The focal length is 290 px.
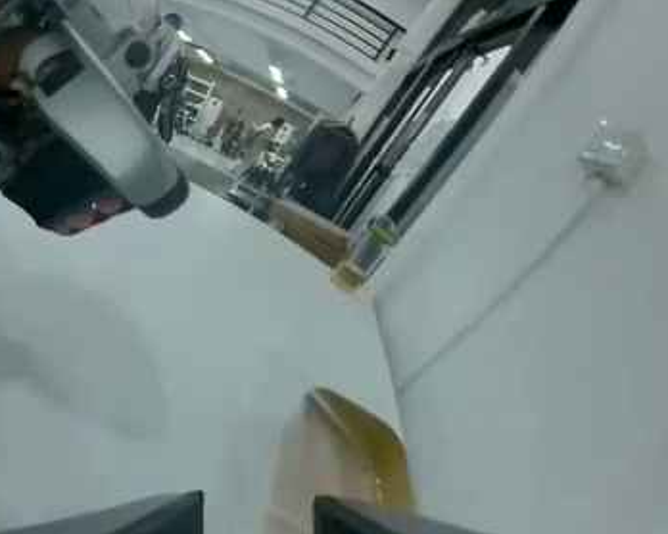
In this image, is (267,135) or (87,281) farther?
(267,135)

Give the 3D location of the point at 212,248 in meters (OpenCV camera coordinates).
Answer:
(-0.191, -0.036, 0.442)

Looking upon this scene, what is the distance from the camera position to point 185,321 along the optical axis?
0.879ft

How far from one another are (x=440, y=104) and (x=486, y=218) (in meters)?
2.179

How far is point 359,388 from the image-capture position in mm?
397

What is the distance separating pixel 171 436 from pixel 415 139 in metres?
2.659

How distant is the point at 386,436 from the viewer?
252mm

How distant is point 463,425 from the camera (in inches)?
14.21

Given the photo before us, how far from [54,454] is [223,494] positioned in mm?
121

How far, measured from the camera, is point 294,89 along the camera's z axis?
5090mm

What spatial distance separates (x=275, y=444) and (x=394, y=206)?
5.791ft

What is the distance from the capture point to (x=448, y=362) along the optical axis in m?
0.460

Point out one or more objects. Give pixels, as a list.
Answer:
- dish (348, 450)

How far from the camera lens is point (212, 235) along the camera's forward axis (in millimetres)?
485

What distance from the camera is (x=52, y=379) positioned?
0.415ft

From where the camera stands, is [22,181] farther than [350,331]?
No

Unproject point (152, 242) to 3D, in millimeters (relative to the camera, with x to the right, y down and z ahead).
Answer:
(-238, -44, 347)

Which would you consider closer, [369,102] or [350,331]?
[350,331]
